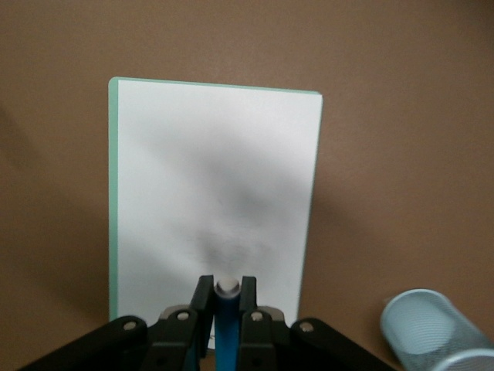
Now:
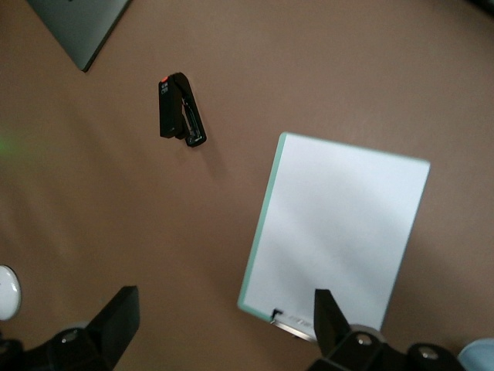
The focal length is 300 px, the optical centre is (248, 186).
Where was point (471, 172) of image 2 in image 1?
[370, 98]
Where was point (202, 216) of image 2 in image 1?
[19, 231]
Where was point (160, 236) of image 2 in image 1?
out of view
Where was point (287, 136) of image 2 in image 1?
[120, 82]
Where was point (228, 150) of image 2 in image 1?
[30, 119]
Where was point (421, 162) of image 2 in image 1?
[311, 95]
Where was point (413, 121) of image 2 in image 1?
[292, 37]
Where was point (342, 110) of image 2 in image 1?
[193, 31]
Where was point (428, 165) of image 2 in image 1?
[319, 97]
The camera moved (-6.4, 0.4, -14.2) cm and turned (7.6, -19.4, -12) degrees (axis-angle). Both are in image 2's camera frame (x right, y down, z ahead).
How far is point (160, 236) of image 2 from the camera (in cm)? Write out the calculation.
In image 1: out of view, so can't triangulate
Depth ≈ 58.7 cm
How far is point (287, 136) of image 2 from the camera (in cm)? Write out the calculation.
In image 1: (120, 82)
Lens distortion: small
Without the rotation = (120, 82) rotated by (-7.6, 19.4, 12) degrees = (248, 119)
Disparity in x = 248 - 287 = -39 px
Pixels from centre = 248 - 248 = 0 px
Depth = (focal length * move right - pixels from centre * move ahead) / disparity = (300 * (-6.4) - 0 * (-14.2)) / (-39) = (-1920 - 0) / (-39) = -1920 / (-39) = 49.2 cm
